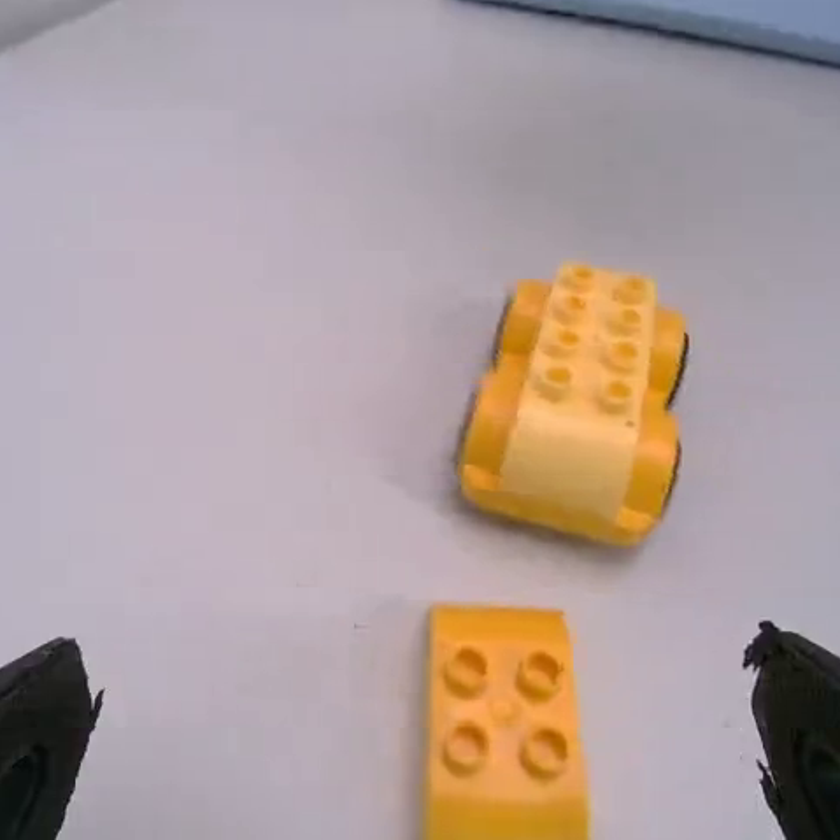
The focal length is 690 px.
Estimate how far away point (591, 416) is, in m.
0.178
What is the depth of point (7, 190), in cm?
30.4
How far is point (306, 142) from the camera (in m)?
0.344
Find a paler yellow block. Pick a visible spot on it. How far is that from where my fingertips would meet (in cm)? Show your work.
Where the fingertips would meet: at (423, 674), depth ≈ 9.5 cm
Paler yellow block: at (507, 779), depth ≈ 13.5 cm
Ahead = object depth − fingertip depth = 13.5 − 9.5 = 4.0 cm
Right of the fingertips ≈ 1.7 cm
Down from the fingertips ≈ 3.6 cm
Total distance = √(ahead² + right² + down²) = √(4.0² + 1.7² + 3.6²) = 5.6 cm
